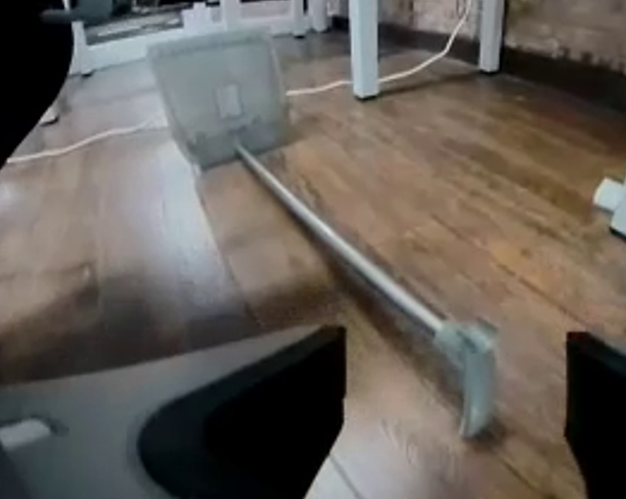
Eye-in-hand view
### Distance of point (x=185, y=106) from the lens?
around 0.66 m

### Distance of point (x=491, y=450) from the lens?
around 0.26 m

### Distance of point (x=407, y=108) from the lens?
around 0.82 m

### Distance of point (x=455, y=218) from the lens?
around 0.48 m

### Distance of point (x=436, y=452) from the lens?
around 0.27 m

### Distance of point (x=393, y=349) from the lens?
around 0.35 m

